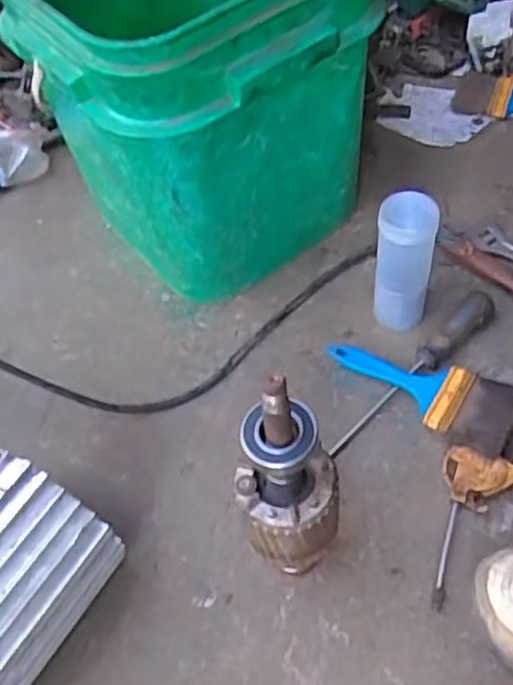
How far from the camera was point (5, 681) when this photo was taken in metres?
0.529

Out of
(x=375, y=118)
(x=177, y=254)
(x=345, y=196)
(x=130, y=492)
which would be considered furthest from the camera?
(x=375, y=118)

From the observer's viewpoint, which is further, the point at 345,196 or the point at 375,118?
the point at 375,118

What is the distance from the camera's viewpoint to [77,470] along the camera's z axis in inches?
28.05

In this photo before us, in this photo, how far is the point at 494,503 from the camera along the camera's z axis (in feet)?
2.084

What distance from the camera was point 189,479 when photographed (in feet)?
2.285

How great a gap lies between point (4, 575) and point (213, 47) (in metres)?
0.424

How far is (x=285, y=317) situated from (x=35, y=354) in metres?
0.279

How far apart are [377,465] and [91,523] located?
0.870 feet

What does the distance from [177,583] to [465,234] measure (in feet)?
1.648

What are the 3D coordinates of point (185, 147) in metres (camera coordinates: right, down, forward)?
(-0.062, -0.171, 0.627)

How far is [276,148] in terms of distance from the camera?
2.310 feet

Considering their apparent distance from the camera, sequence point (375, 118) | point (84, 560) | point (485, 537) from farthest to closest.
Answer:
point (375, 118)
point (485, 537)
point (84, 560)

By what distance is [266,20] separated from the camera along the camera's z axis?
571mm

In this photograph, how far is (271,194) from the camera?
0.746m

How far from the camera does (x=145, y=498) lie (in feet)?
2.239

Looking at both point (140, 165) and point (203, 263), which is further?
point (203, 263)

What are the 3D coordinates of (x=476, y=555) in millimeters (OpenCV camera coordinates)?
(190, 184, 616)

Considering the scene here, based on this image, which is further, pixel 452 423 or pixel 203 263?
pixel 203 263

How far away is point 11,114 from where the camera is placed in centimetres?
104.2

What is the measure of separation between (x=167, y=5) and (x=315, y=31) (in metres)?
0.341

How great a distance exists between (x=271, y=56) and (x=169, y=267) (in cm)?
27.8

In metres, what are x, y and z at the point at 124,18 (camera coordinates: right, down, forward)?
(-0.159, -0.391, 0.857)
